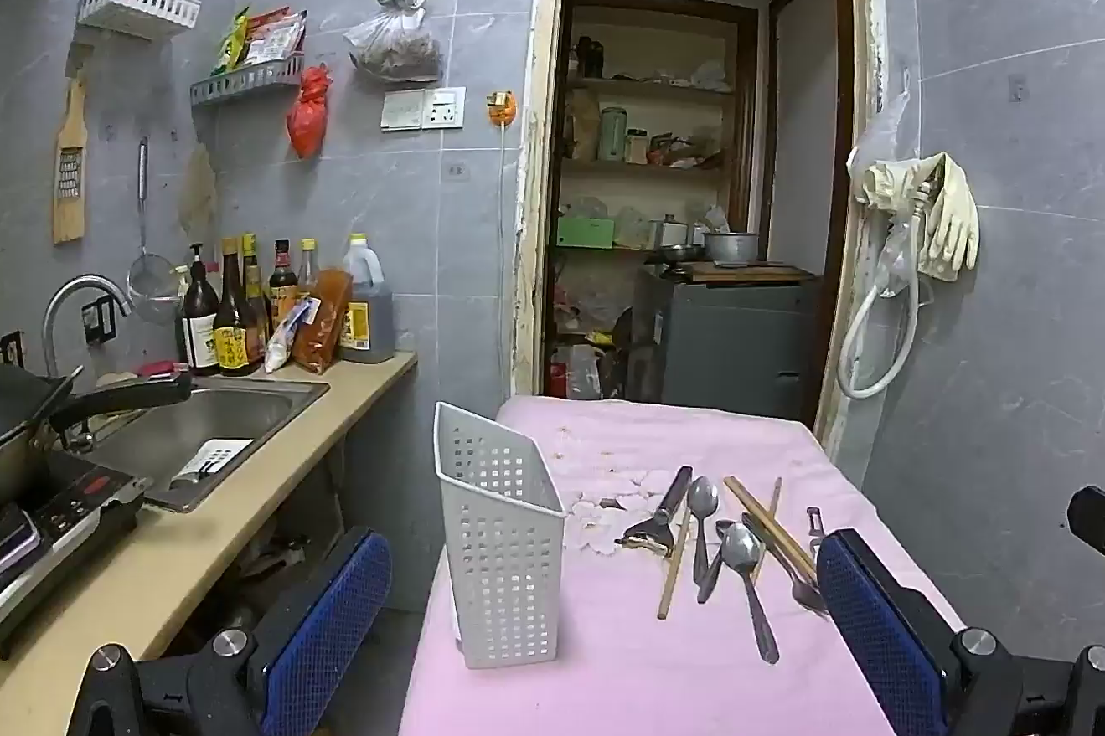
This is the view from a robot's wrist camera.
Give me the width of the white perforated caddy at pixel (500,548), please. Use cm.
Looks like 7.1 centimeters.
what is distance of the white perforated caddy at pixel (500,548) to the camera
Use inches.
11.6 inches, roughly.
